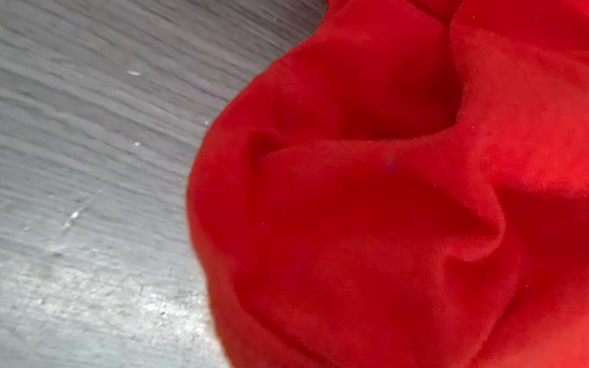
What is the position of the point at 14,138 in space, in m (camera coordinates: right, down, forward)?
(-0.081, -0.015, 0.167)

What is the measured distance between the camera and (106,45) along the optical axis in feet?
0.539

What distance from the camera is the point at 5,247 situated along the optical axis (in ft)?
0.581

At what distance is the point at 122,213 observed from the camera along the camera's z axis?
0.183m

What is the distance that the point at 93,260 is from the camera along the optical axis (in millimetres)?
185

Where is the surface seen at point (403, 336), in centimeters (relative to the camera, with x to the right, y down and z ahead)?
(2.1, 2.6, 9.3)

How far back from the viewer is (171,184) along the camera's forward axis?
7.23 inches

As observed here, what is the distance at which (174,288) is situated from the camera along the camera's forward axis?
196 millimetres

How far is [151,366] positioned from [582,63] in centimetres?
17.9

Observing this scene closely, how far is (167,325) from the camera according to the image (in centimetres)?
20.0

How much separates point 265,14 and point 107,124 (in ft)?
0.200

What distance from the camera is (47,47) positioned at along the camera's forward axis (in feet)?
0.527

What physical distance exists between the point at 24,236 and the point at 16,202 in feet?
0.036

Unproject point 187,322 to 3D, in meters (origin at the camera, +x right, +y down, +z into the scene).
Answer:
(-0.036, 0.046, 0.202)

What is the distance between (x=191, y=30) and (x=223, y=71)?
1.6 cm

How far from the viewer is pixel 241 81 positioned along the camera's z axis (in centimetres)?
17.8
